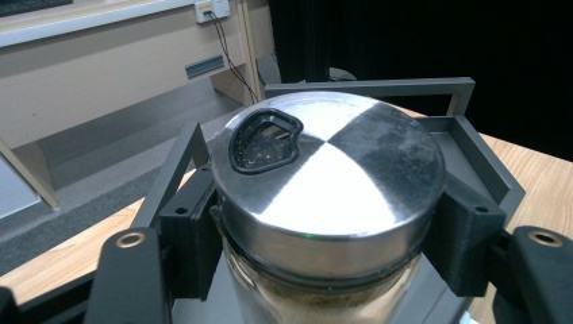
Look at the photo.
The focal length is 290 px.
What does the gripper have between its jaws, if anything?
It has a clear container with a shiny metal lid between its jaws.
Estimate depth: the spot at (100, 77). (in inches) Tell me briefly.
48.4 inches or so.
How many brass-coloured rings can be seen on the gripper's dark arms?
There are two brass-coloured rings, one on each side.
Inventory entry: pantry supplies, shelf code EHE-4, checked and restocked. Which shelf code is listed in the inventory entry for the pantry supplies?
The listed shelf code is EHE-4.
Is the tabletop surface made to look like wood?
Yes, light wood.
